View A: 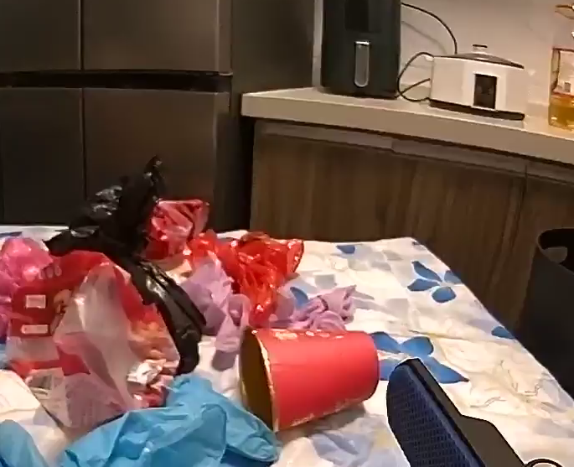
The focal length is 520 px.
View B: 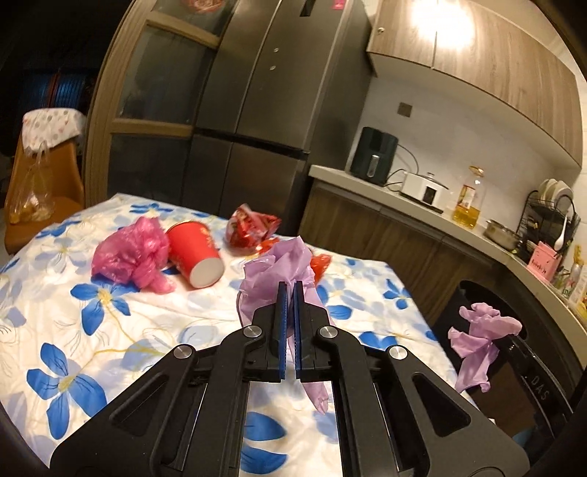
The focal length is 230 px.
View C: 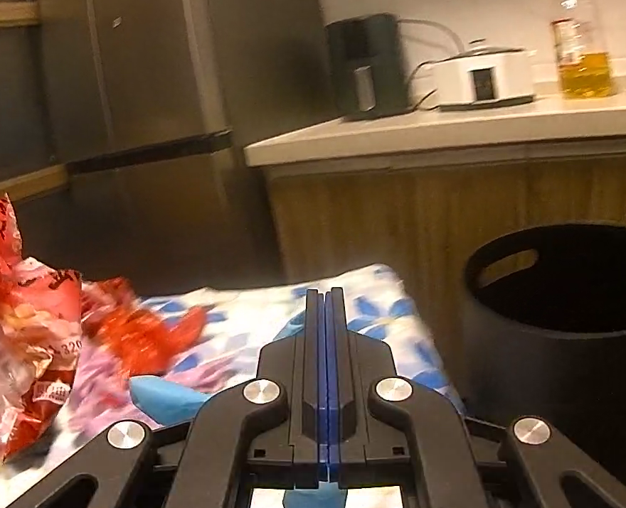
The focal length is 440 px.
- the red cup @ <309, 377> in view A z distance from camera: 31.6cm
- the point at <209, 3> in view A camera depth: 95.5cm
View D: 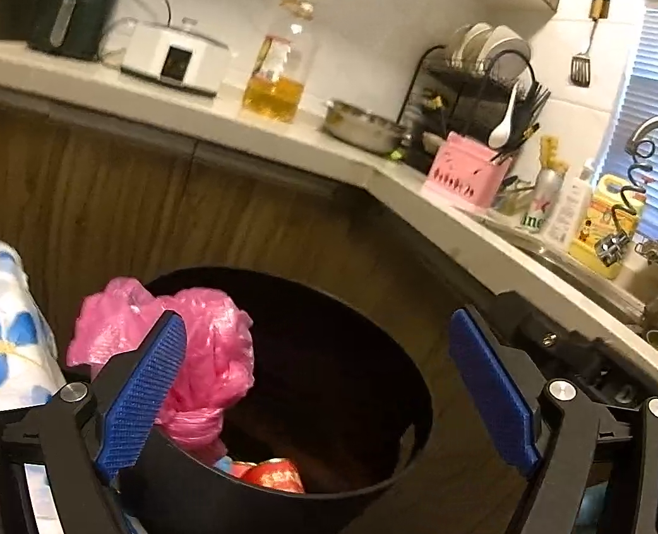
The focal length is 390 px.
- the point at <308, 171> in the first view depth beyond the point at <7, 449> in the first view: 89.2cm
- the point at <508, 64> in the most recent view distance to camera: 94.3cm
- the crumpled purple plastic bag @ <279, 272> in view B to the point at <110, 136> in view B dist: 113.2cm
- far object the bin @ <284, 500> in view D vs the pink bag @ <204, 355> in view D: the pink bag
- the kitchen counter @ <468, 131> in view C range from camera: 78.6cm
